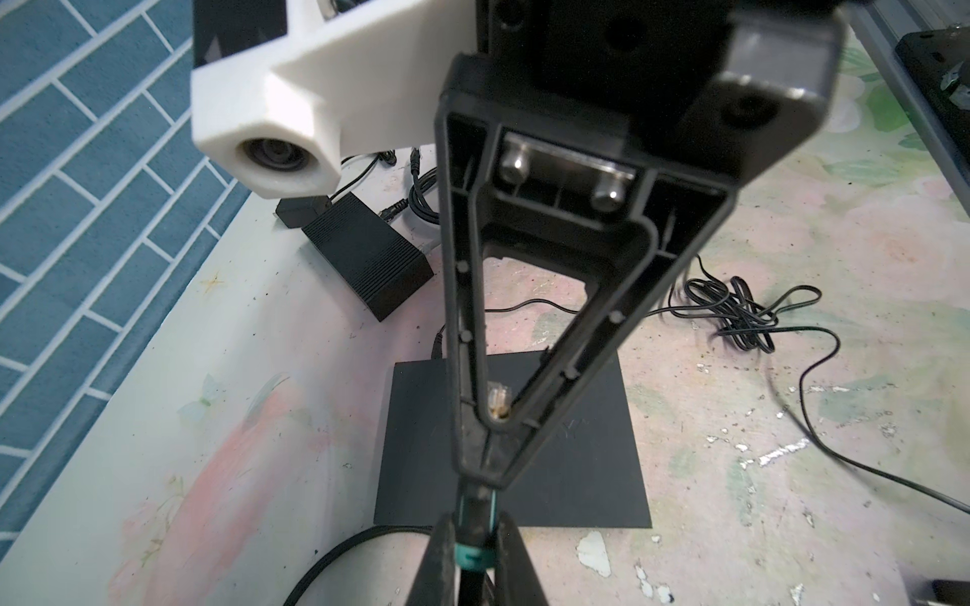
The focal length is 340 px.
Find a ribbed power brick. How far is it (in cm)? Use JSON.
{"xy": [375, 259], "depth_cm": 31.6}
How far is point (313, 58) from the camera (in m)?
0.081
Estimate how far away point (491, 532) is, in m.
0.084
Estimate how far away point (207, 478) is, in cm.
27.6
